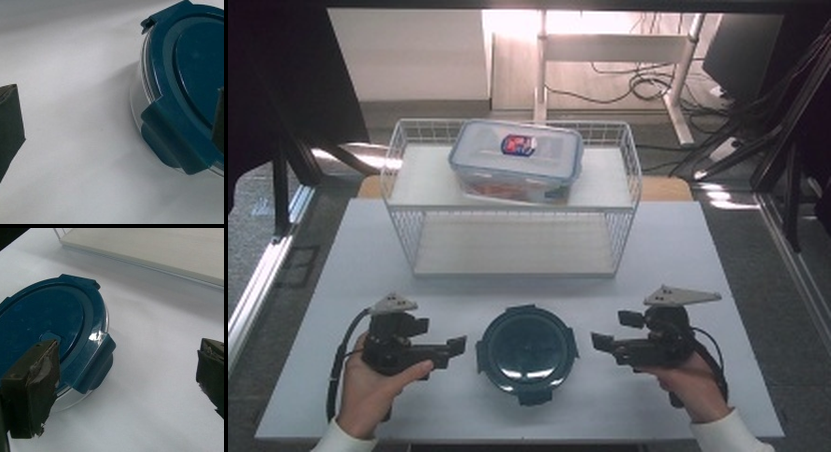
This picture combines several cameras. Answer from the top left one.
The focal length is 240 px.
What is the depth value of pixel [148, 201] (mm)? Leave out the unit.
192
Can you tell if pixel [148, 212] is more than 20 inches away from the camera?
no
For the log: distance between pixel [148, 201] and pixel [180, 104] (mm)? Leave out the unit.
86
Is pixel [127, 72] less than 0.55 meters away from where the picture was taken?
yes
